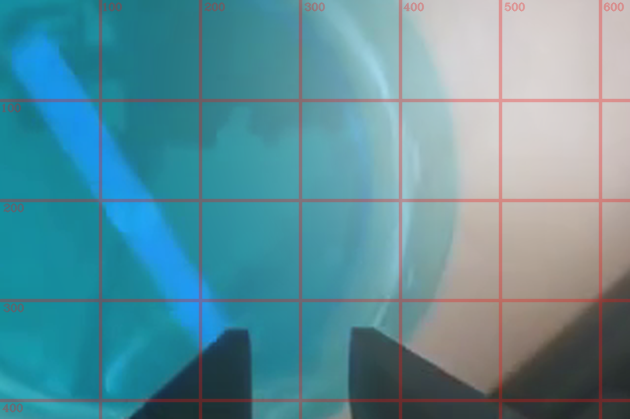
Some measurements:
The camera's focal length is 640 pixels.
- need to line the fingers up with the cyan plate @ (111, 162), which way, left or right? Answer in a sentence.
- It's left for the cyan plate @ (111, 162).
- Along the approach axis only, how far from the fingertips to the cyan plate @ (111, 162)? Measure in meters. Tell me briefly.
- Still 0.062 m.
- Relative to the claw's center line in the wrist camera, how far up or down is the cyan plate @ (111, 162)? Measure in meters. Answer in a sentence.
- You need 0.018 m up.
